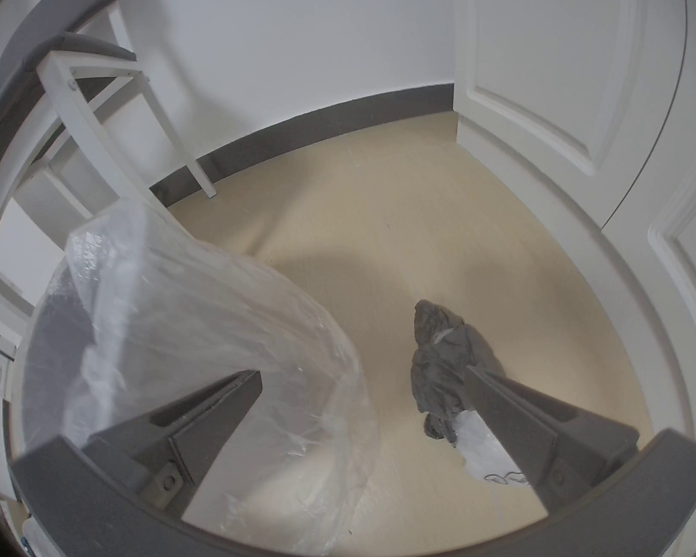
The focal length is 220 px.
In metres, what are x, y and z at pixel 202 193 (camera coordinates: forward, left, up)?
(0.599, 0.467, 0.261)

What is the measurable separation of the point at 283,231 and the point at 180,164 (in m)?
0.478

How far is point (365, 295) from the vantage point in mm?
313

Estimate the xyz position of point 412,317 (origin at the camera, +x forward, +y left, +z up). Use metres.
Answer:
(0.281, -0.084, -0.051)

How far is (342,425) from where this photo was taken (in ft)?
0.742

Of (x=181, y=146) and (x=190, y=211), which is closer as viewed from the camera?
(x=181, y=146)

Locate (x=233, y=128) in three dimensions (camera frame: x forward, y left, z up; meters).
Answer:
(0.503, 0.331, 0.417)

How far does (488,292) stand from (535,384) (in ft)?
0.443

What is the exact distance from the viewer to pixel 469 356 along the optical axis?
0.505 feet

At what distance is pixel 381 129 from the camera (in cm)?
56.7

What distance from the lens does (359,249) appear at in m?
0.356

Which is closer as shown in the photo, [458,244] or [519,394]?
[519,394]

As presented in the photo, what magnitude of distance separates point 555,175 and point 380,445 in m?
0.429

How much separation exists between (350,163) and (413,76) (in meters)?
0.353

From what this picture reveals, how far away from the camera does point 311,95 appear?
48.4cm

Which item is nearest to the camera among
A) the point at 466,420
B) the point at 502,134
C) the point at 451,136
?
the point at 466,420

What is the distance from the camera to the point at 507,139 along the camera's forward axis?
0.286 m

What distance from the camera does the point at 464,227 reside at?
1.096ft

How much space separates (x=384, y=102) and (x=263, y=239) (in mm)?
530

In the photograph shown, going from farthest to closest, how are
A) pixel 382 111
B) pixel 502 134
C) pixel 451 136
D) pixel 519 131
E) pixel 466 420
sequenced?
pixel 382 111
pixel 451 136
pixel 502 134
pixel 519 131
pixel 466 420

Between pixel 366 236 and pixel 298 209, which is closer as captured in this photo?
pixel 366 236

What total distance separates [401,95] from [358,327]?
0.660m

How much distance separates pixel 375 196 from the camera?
415mm
